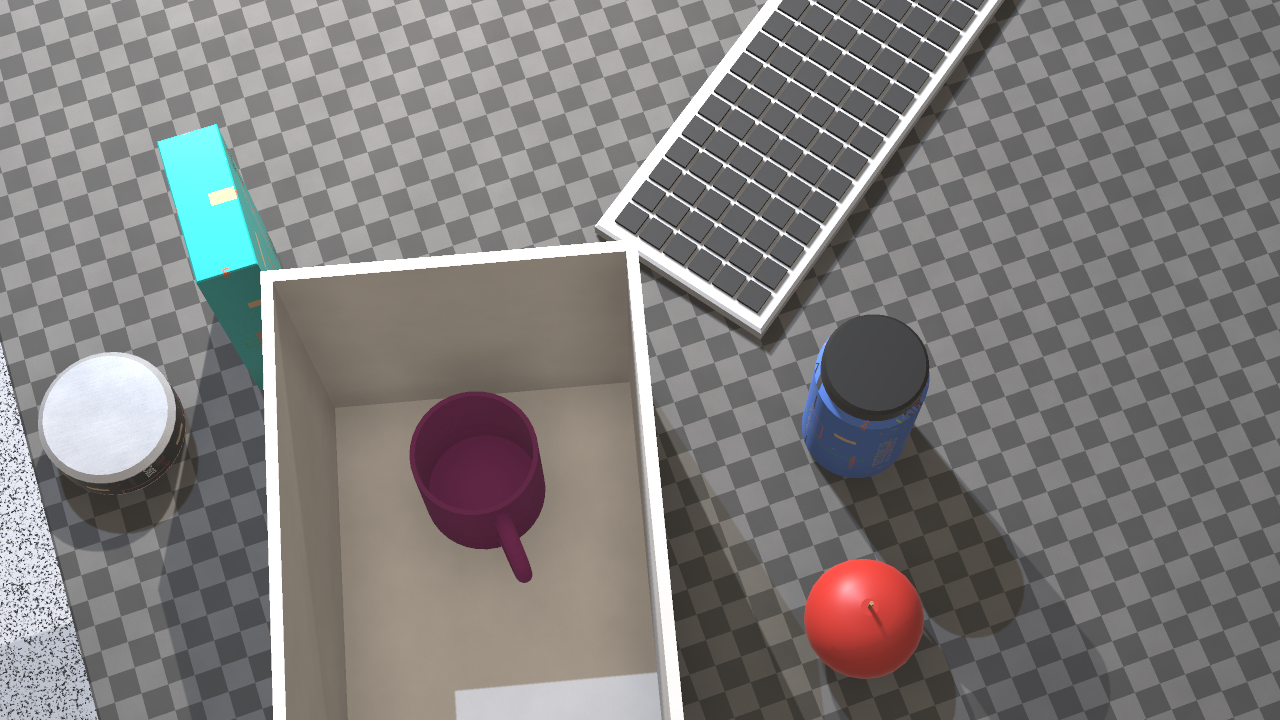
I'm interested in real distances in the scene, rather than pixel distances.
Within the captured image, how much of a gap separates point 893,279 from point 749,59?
0.582 feet

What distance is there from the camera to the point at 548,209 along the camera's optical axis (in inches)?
50.47

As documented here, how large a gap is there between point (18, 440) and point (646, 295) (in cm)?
109.7

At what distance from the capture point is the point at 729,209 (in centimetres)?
126.6

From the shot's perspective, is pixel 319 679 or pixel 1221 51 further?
pixel 1221 51

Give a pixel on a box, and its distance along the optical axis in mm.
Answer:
(221,236), 1076 mm

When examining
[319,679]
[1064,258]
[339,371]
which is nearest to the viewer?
[319,679]

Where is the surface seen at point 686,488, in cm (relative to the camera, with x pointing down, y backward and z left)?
(8.0, -121.9, -2.9)

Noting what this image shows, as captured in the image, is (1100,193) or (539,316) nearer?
(539,316)

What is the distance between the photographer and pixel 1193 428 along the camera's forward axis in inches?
48.44

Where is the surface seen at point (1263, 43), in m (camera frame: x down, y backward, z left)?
(-0.214, -1.320, -0.422)

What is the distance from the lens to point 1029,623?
119.0 cm

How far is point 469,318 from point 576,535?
0.574 ft

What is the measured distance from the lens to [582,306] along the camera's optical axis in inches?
43.52

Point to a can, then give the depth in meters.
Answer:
[111,423], 1.198 meters

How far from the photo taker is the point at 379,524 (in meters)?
1.209

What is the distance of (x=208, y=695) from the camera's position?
1.177 m

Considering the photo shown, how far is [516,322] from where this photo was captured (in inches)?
44.09

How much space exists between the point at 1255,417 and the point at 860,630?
0.308m
